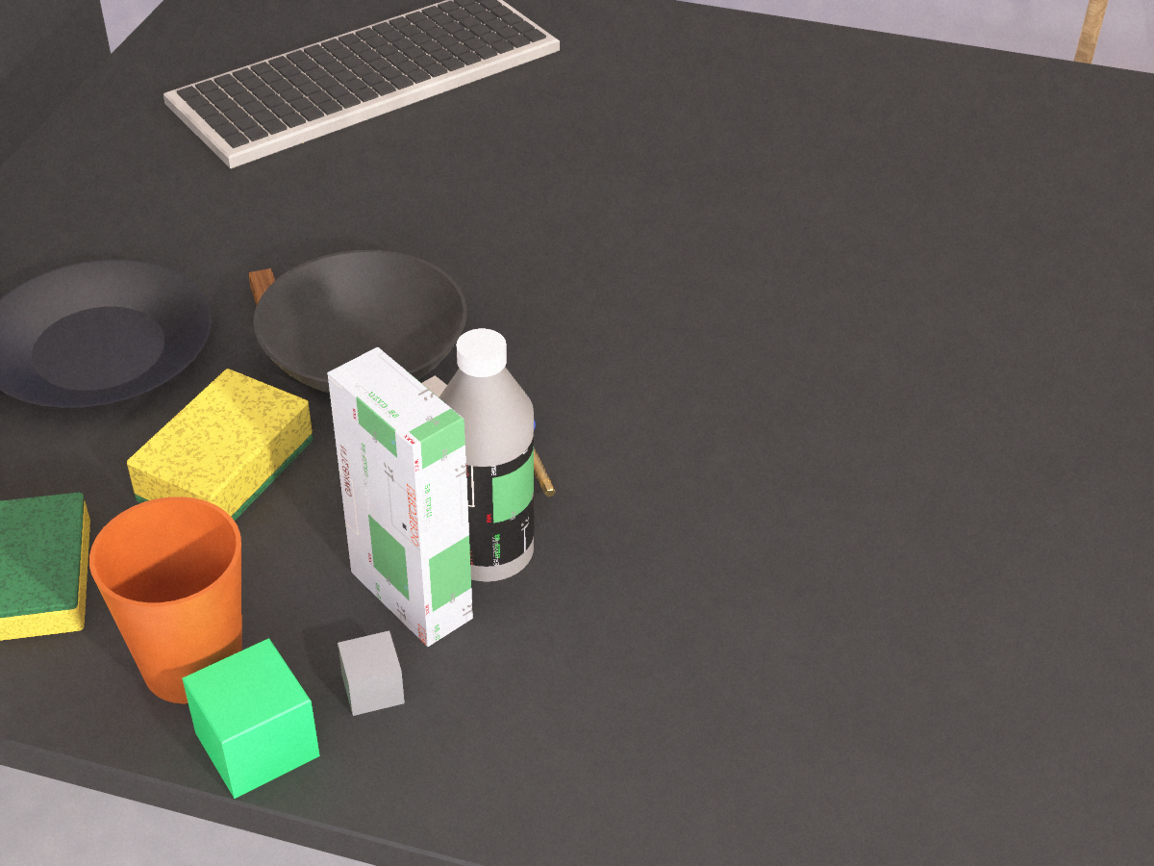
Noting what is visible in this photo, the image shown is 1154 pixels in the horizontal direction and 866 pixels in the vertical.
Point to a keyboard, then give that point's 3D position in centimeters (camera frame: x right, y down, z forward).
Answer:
(356, 77), at (-20.6, -33.2, 149.8)

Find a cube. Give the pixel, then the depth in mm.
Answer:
(371,673), 969 mm

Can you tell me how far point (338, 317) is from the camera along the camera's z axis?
49.35 inches

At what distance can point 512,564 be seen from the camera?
3.488ft

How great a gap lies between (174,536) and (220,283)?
0.364m

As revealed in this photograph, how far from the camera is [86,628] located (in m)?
1.032

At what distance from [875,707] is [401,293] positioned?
501 mm

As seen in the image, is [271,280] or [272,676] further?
[271,280]

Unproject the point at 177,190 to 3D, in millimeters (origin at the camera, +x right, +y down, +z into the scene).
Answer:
(-347, -211, 1389)

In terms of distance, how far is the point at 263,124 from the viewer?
143.6 centimetres

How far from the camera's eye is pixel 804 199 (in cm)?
139.4

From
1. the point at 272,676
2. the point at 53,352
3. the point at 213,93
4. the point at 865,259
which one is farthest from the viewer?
the point at 213,93

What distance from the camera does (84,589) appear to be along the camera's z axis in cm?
104.6

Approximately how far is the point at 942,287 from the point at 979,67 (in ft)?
1.180

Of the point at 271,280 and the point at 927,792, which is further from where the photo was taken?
the point at 271,280

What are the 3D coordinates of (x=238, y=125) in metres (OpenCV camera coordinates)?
(-0.303, -0.275, 1.434)

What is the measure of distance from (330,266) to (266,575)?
11.46 inches

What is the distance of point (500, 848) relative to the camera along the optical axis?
3.017 ft

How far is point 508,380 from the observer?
98.2 centimetres
